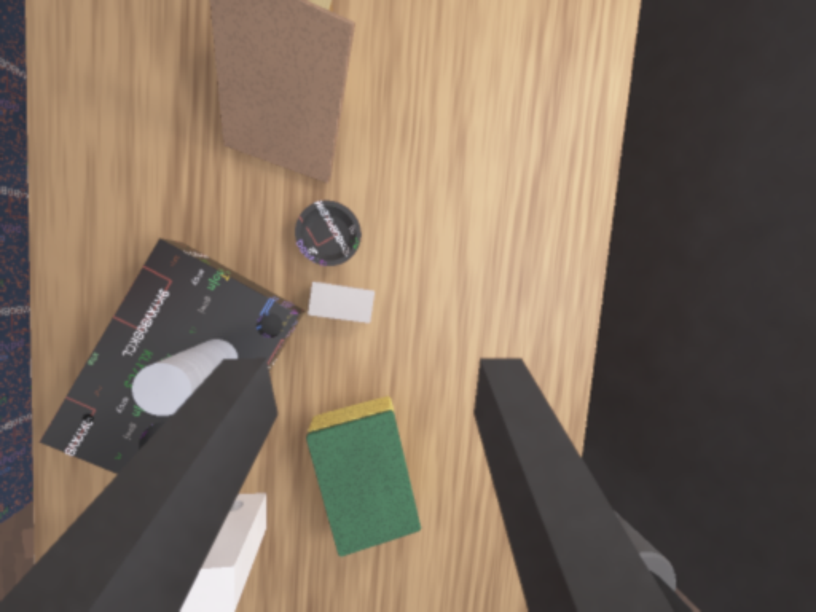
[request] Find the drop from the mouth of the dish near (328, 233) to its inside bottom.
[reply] 1.1 cm
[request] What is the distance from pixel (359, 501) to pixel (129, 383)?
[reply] 20.3 cm
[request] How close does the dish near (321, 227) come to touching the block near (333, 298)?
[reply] 1.5 cm
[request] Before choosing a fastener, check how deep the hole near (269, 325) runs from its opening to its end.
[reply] 1.1 cm
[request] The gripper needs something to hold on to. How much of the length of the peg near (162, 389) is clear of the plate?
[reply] 6.9 cm
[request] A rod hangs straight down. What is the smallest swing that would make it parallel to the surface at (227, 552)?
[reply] 0 degrees
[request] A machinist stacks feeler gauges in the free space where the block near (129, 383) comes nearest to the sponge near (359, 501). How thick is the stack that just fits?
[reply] 5.4 cm
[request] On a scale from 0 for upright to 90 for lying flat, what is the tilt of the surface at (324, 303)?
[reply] 90 degrees
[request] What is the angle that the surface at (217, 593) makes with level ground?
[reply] 0 degrees
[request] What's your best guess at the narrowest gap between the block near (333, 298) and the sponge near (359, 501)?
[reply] 7.4 cm
